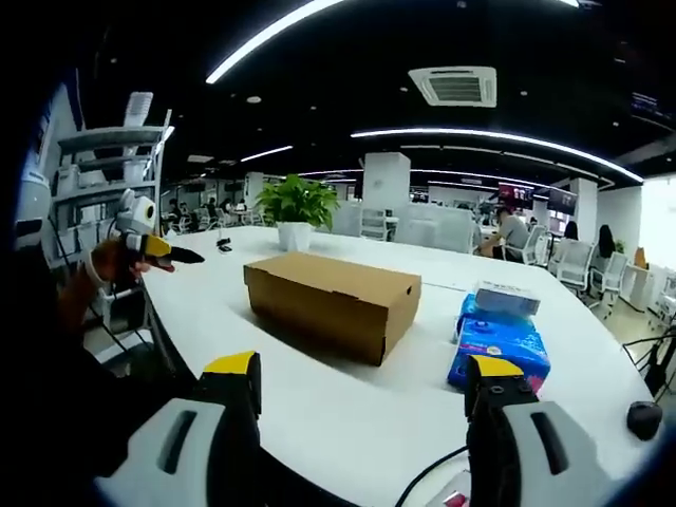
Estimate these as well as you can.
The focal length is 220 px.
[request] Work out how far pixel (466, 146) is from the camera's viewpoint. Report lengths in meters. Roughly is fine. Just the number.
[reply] 4.16
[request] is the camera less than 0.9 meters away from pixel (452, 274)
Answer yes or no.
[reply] Yes.
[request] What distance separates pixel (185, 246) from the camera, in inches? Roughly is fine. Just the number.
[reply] 37
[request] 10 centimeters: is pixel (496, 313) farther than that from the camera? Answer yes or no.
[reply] Yes.
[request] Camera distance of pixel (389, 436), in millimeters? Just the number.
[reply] 167
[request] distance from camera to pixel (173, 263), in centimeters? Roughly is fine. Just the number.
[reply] 65
